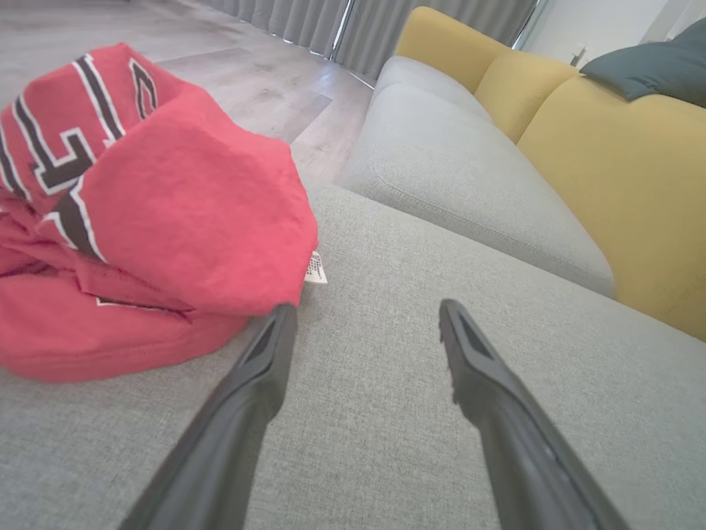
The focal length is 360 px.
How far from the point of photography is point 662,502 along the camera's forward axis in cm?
21.7

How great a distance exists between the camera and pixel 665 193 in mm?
699

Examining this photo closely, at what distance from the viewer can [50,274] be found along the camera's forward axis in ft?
0.633

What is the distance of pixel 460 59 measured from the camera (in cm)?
244.7

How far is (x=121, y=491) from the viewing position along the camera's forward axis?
14.4 cm

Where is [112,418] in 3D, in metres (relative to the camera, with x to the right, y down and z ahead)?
(-0.110, 0.070, 0.162)

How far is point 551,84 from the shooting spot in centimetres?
147.1

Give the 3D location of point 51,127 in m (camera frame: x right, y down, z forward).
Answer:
(-0.125, -0.057, 0.150)

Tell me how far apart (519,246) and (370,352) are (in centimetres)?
49.6

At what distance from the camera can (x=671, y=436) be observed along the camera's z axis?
267 mm

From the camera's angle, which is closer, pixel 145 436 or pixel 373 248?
pixel 145 436

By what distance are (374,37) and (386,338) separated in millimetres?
3679

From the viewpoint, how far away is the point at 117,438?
0.515 ft

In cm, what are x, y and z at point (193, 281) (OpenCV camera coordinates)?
(-7.4, 0.8, 17.0)

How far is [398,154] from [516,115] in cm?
121.6

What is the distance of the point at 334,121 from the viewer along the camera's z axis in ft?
6.362

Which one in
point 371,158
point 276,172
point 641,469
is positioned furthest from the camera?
point 371,158

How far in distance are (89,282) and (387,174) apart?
0.525 m

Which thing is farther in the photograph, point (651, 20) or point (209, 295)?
point (651, 20)

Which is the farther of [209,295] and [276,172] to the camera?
[276,172]

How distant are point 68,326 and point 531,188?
0.860 meters

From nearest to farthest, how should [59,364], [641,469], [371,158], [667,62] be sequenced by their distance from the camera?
1. [59,364]
2. [641,469]
3. [371,158]
4. [667,62]

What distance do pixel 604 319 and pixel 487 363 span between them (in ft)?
1.352
